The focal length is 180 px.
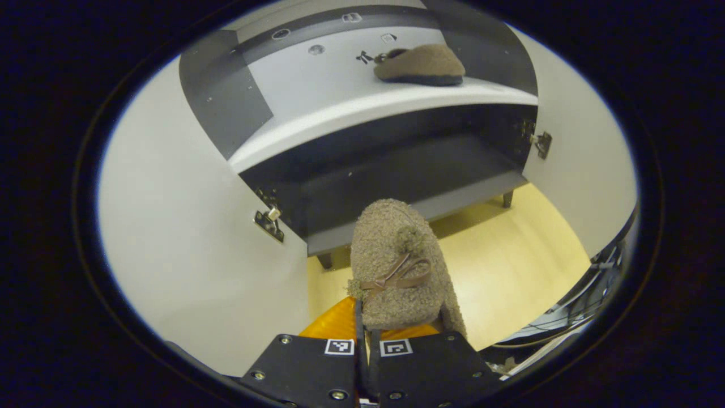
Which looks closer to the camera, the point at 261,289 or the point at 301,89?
the point at 261,289

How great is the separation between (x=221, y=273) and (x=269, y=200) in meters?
0.155

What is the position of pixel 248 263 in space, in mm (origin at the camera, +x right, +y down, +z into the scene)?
(-121, 69, 156)

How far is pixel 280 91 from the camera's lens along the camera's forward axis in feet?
1.040

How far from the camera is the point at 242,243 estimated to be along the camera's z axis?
0.516 feet

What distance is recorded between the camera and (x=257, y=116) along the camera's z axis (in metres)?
0.281

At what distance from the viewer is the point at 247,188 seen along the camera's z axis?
0.195 metres

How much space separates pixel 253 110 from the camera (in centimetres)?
26.5

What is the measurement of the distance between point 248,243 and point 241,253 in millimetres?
18

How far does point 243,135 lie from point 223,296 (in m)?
0.265

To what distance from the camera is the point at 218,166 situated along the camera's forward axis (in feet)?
0.480

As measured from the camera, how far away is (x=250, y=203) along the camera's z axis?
19.4 centimetres

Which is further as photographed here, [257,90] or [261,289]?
[257,90]

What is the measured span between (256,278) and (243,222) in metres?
0.071

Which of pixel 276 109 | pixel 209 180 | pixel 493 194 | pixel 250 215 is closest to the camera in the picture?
pixel 209 180

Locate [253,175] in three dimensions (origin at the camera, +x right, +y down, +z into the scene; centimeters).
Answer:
(-15.5, -4.9, 21.9)

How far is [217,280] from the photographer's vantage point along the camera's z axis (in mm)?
104

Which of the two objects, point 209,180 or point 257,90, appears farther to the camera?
point 257,90

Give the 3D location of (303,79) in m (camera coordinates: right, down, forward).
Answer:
(-0.140, -0.337, 0.309)

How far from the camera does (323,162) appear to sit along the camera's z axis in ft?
1.305

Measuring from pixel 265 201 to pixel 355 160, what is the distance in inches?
9.31

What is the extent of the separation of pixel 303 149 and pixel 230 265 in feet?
1.055

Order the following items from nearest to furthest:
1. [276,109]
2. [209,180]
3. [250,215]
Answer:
[209,180]
[250,215]
[276,109]
